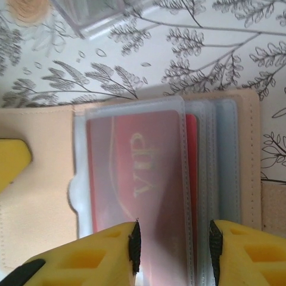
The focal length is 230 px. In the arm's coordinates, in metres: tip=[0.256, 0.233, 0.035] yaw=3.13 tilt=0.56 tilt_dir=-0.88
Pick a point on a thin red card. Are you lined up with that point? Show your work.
Thin red card: at (141, 173)
Spot straight below the gripper: (182, 224)
Error right in the image: about -0.019 m
Error up in the image: about 0.022 m
Image right, in the arm's axes = (cos(yaw), sin(yaw)) = (cos(3.13), sin(3.13)) = (-1.000, 0.012)
Image up, in the arm's axes = (-sin(yaw), cos(yaw)) = (-0.012, -1.000)
Move = error right * image right + error up * image up = -0.019 * (-1.000, 0.012) + 0.022 * (-0.012, -1.000) = (0.019, -0.022) m
Goal = tip + move = (0.256, 0.233) + (0.019, -0.022) = (0.275, 0.211) m
Distance to move = sqrt(0.019^2 + (-0.022)^2) = 0.029 m
Lined up (within 0.02 m)? 0.029 >= 0.02, so no
